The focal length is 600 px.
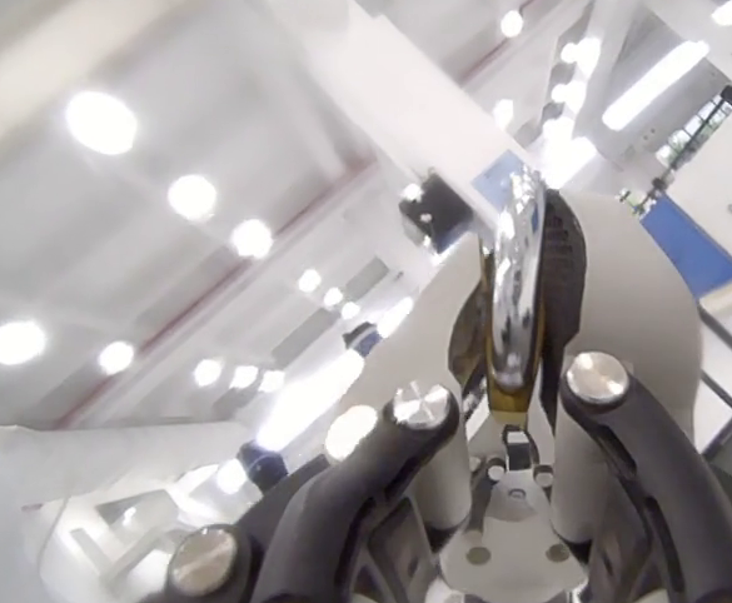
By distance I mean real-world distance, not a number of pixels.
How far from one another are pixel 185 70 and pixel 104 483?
3.671 meters

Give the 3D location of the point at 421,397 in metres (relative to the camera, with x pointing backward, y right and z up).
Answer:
(-0.094, 0.008, -0.015)

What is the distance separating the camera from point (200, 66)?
13.232 ft

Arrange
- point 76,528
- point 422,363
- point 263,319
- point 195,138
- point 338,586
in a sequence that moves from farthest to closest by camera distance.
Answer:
point 263,319 → point 76,528 → point 195,138 → point 422,363 → point 338,586

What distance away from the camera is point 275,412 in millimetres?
7108

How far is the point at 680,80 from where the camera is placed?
18.344 ft

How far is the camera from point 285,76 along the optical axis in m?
4.463

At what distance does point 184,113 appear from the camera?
14.010 feet

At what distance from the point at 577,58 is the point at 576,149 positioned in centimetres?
95.3

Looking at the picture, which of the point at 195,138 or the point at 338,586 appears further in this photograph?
the point at 195,138

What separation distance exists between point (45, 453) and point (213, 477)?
1.976m

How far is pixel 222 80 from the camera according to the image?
165.86 inches

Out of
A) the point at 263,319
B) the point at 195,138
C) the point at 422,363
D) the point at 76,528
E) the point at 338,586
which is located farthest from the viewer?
the point at 263,319

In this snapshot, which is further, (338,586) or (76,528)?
(76,528)

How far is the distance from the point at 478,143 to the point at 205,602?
3558mm

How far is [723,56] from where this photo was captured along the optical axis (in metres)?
4.982

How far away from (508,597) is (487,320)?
226 millimetres

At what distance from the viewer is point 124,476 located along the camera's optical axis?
6088 millimetres

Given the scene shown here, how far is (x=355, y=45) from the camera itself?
3616 millimetres

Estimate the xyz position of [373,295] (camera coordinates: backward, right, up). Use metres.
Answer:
(-6.863, 0.065, 0.043)

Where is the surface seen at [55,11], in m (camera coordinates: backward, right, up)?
(-3.237, -1.508, 1.413)

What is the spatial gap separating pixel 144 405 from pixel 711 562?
688.4 cm

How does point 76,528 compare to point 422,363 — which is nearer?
point 422,363
